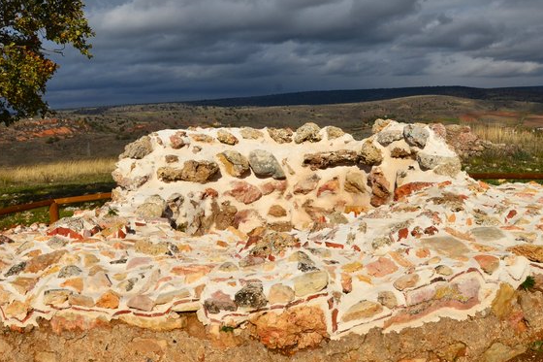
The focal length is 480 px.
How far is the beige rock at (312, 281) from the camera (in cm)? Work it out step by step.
Edges: (293, 288), (328, 279)
Actual size ≈ 29.9 cm
Size in pixels = √((328 − 293)² + (288 − 279)²) = 36 px
Depth = focal length × actual size / size in pixels = 480 × 29.9 / 36 = 398.7 cm
